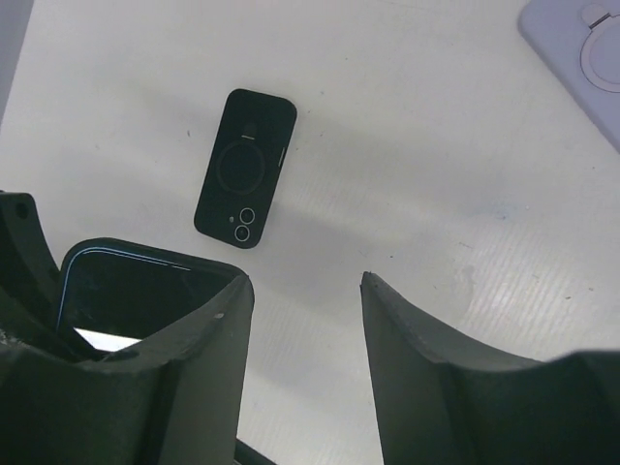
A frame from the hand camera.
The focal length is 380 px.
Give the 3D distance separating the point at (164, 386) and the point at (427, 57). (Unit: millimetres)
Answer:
339
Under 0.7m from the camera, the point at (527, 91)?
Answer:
yes
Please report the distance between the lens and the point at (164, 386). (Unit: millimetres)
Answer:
59
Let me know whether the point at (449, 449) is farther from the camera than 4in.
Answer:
no
